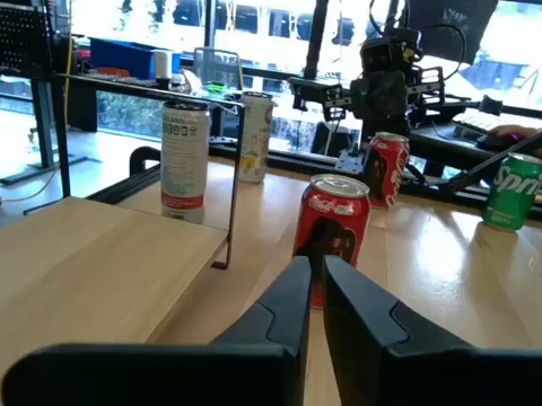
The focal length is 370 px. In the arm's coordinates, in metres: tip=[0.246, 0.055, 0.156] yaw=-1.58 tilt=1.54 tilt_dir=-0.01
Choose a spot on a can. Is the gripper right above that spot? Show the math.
Can: at (335, 226)
Going straight down, the gripper lands: below the picture
Error right in the picture ≈ 0.049 m
Error up in the picture ≈ 0.196 m
Picture right, in the arm's axes = (cos(yaw), sin(yaw)) = (cos(-1.58), sin(-1.58)) = (-0.009, -1.000)
Picture up, in the arm's axes = (-sin(yaw), cos(yaw)) = (1.000, -0.009)
Move = error right × picture right + error up × picture up = 0.049 × (-0.009, -1.000) + 0.196 × (1.000, -0.009) = (0.196, -0.051) m
Goal = tip + move = (0.246, 0.055) + (0.196, -0.051) = (0.442, 0.004) m
Distance to move = √(0.196² + (-0.051)²) = 0.203 m
Lined up (within 0.02 m)? 0.203 ≥ 0.02, so no
